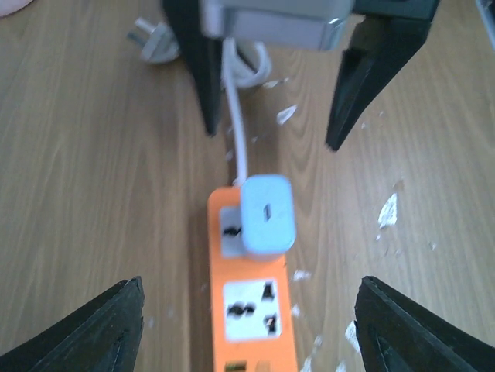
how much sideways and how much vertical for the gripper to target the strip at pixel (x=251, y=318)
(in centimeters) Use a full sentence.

In the plane normal to the approach direction, the tool must move to align with the strip at pixel (x=251, y=318) by 0.3 centimetres right and 7.9 centimetres down.

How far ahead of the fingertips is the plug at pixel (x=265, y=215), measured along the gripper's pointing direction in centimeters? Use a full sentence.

The forward distance from the fingertips along the gripper's axis to the plug at pixel (x=265, y=215) is 7.1 centimetres.

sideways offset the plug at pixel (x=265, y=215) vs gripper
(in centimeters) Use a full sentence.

Relative to the jaws, the side-to-side position of the plug at pixel (x=265, y=215) is 1.0 centimetres right.

